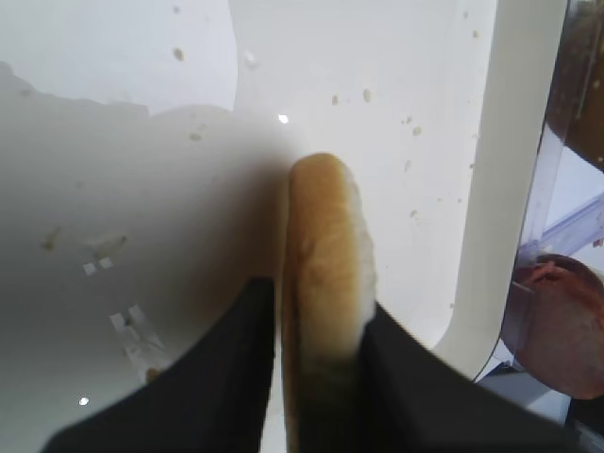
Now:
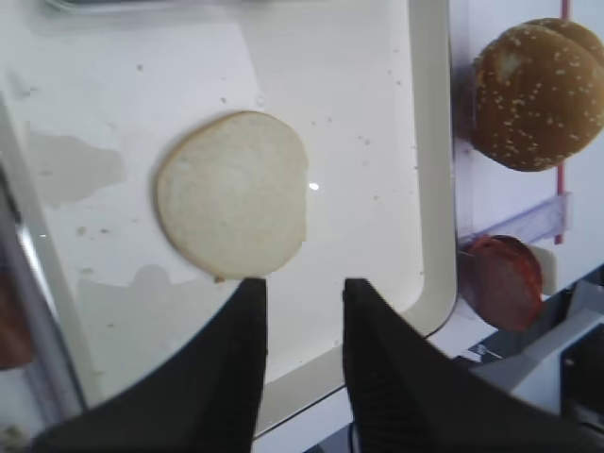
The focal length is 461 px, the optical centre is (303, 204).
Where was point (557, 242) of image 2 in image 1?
[596, 244]
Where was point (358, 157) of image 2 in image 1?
[400, 153]
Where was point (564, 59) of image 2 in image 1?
out of view
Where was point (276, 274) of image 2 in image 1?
hidden
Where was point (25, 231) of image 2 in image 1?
out of view
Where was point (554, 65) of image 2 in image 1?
out of view
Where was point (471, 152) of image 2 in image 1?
[559, 150]
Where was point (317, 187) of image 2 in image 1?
hidden
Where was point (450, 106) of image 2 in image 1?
[551, 79]
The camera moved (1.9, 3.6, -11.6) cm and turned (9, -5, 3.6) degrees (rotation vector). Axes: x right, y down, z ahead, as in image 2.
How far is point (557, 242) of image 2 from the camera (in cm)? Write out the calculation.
In image 1: (596, 244)
Lens distortion: small
Corrected for the turn = (596, 244) rotated by (-9, 5, -3.6) degrees = (669, 302)
Disparity in x = 669 − 557 = 112 px
Pixels from centre = 669 − 303 = 366 px
Depth = (focal length × move right − pixels from centre × move ahead) ÷ disparity = (461 × 1.9 − 366 × (-11.6)) ÷ 112 = (875.9 − (-4245.6)) ÷ 112 = 5121.5 ÷ 112 = 45.7 cm
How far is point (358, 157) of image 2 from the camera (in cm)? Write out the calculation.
In image 1: (400, 153)
Lens distortion: small
Corrected for the turn = (400, 153) rotated by (-9, 5, -3.6) degrees = (441, 218)
Disparity in x = 441 − 358 = 83 px
Pixels from centre = 441 − 303 = 138 px
Depth = (focal length × move right − pixels from centre × move ahead) ÷ disparity = (461 × 1.9 − 138 × (-11.6)) ÷ 83 = (875.9 − (-1600.8)) ÷ 83 = 2476.7 ÷ 83 = 29.8 cm
